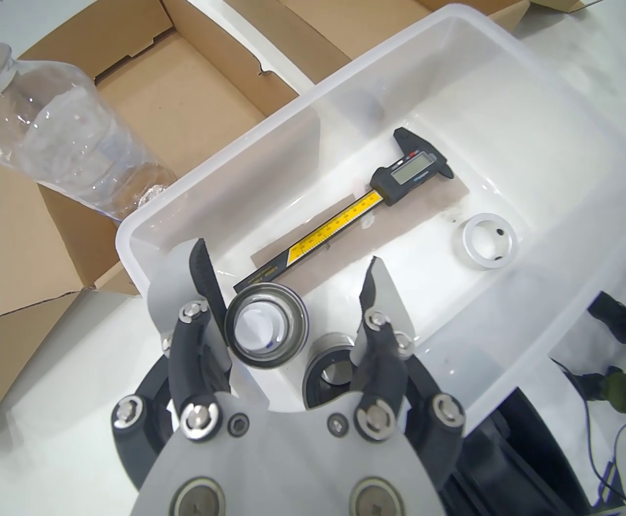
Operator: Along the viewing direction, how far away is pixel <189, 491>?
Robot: about 4.6 cm
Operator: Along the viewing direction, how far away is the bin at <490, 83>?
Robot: about 17.3 cm
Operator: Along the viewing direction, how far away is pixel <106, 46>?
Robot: about 26.4 cm
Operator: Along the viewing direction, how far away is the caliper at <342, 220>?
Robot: about 21.6 cm
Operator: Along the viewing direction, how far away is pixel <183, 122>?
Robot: about 26.2 cm
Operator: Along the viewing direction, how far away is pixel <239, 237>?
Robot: about 22.3 cm
